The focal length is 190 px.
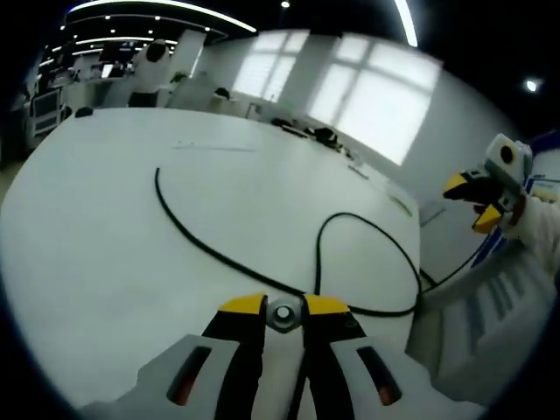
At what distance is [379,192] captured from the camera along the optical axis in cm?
83.7

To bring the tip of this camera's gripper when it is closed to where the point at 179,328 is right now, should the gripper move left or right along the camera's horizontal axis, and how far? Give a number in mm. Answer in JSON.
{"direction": "left", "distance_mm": 86}

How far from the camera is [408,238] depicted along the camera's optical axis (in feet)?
1.60

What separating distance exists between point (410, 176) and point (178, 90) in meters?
2.60

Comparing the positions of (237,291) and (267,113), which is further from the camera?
(267,113)

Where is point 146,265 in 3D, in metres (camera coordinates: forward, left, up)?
(0.138, 0.131, -0.052)

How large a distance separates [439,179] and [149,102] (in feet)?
12.82

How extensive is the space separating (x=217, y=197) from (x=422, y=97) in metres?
2.62

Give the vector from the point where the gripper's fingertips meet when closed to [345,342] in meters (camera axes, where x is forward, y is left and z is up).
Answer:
(-0.062, -0.020, 0.010)

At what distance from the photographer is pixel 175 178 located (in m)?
0.27

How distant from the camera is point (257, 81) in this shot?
300.7 cm

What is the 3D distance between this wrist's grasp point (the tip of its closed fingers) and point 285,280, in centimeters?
8.6

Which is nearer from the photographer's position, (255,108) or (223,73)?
(255,108)

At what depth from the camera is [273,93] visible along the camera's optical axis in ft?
9.36

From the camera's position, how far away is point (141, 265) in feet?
0.44

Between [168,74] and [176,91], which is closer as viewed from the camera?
[176,91]

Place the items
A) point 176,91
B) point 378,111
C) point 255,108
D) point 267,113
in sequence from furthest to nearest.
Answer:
1. point 255,108
2. point 378,111
3. point 267,113
4. point 176,91

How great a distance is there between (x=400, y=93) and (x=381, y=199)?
6.633ft

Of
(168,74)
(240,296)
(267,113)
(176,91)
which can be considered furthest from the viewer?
(168,74)

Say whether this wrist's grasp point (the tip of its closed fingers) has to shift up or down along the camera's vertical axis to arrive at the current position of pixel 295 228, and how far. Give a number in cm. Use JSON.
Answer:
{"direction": "up", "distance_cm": 3.2}

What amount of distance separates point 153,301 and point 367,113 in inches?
105.15

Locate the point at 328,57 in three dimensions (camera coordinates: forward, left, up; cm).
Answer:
(208.2, -71.6, 241.9)

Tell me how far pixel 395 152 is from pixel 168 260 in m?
2.48

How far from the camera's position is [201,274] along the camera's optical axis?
0.16 metres

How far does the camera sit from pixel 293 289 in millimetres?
188

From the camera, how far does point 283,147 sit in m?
0.78

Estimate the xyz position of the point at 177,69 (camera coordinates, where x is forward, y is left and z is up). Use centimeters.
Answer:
(315.1, 275.3, 371.2)
